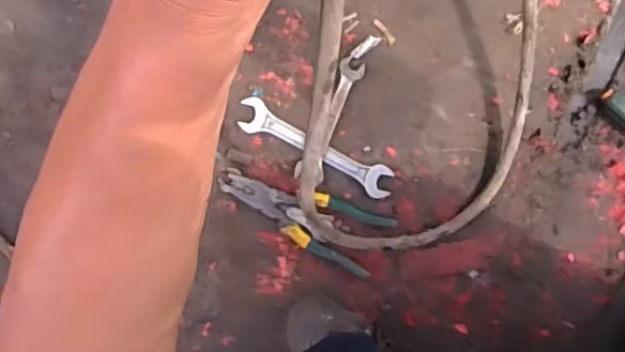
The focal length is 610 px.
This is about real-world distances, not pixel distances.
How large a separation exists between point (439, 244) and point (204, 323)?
29.5 cm

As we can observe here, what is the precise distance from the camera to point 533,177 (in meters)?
0.658

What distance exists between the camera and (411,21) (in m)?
0.668

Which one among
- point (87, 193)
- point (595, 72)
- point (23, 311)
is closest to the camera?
point (87, 193)

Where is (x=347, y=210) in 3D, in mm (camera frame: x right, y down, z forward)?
(40, 38, 696)

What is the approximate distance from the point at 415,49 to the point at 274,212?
24.4cm

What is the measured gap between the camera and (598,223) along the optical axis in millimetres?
652

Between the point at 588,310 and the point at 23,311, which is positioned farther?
the point at 588,310

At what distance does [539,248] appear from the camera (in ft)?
2.185

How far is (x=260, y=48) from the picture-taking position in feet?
2.253

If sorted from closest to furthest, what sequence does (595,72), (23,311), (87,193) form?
1. (87,193)
2. (23,311)
3. (595,72)

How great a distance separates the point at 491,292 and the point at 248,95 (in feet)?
1.163

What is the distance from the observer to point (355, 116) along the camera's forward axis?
68.8cm

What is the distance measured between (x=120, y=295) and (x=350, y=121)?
0.443 meters

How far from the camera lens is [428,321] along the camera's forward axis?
70.1cm

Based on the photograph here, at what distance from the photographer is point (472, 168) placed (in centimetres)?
66.8

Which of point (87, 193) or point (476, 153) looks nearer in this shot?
point (87, 193)

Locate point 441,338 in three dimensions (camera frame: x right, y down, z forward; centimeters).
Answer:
(14.7, 18.4, 69.8)

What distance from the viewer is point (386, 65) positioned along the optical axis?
675 millimetres

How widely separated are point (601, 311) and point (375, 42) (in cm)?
37.9

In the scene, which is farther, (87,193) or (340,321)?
(340,321)

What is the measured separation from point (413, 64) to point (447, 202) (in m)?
0.158

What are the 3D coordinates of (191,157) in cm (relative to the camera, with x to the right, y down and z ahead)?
(-5.0, -0.8, 25.1)
